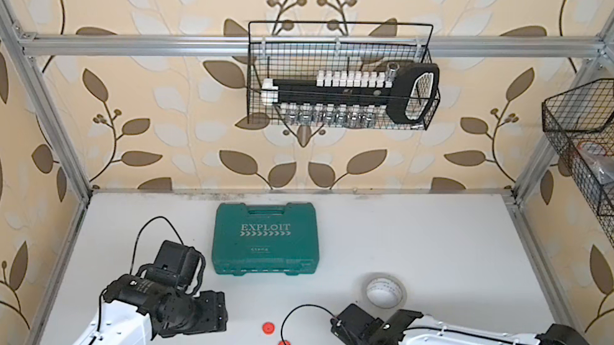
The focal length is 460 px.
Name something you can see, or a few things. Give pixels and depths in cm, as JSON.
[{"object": "green plastic tool case", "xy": [284, 239], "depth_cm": 107.5}]
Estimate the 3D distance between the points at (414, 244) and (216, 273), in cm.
47.6
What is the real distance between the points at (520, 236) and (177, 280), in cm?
90.7
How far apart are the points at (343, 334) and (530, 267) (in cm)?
59.0
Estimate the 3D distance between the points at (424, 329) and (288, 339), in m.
0.38
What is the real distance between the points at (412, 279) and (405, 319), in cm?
37.2
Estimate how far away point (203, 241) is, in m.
1.09
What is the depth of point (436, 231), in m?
1.17
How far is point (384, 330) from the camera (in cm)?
67.4
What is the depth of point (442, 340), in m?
0.59
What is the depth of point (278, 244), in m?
1.07
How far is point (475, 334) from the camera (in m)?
0.56
